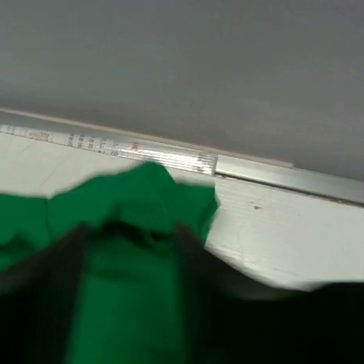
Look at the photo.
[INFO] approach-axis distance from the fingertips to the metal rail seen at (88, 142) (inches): 7.0
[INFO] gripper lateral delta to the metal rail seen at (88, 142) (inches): 2.2 left
